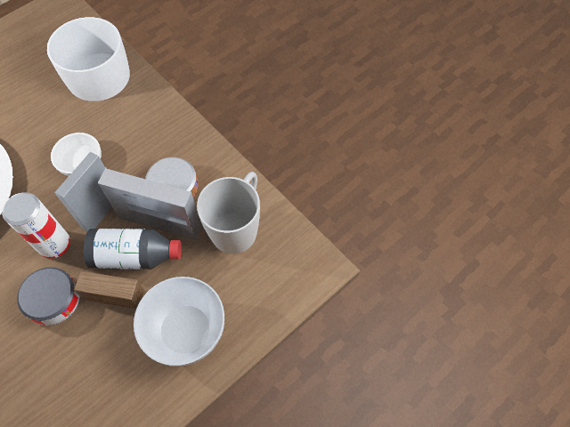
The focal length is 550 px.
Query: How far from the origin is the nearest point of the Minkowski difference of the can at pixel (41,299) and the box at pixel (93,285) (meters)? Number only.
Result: 0.006
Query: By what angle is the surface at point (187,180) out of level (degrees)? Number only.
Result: 2
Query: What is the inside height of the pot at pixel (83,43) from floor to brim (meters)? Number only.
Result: 0.085
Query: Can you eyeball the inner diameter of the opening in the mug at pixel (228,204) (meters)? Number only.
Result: 0.088
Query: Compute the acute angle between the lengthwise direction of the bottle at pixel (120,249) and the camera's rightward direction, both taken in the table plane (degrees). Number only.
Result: 1
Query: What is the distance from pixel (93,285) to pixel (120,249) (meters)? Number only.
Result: 0.065
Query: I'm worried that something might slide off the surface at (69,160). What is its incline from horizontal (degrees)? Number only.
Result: 0
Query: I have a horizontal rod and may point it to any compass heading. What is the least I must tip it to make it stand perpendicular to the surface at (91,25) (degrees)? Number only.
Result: 1
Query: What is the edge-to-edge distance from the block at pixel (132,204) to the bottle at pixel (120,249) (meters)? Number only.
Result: 0.016
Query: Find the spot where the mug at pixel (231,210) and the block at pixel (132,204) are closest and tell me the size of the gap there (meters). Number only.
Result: 0.009
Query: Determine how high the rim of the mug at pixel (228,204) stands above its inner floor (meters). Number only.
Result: 0.098
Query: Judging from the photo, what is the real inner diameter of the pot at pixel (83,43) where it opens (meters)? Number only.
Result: 0.123
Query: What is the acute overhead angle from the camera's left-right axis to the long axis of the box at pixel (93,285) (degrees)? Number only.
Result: 10
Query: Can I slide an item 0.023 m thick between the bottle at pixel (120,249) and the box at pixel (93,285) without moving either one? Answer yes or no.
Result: No
